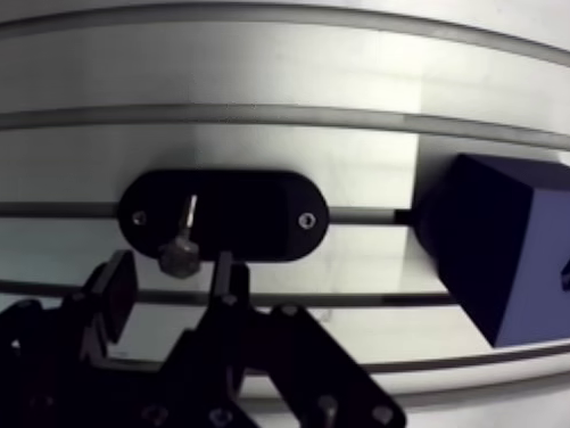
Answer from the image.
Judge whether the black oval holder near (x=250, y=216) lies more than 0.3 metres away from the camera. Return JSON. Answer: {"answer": false}
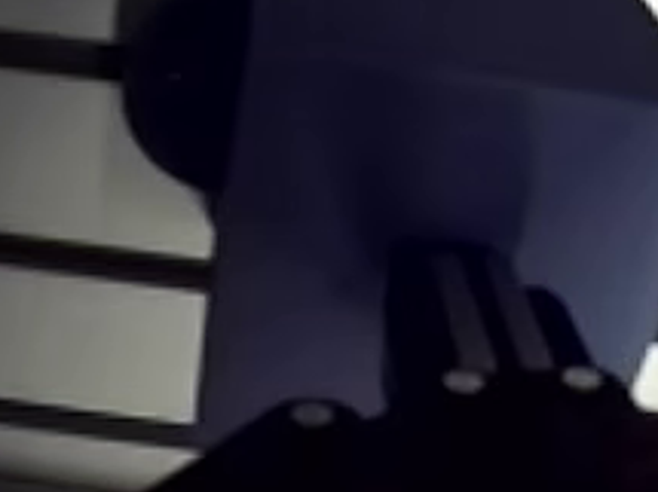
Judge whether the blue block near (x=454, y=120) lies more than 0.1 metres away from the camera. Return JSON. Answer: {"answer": true}
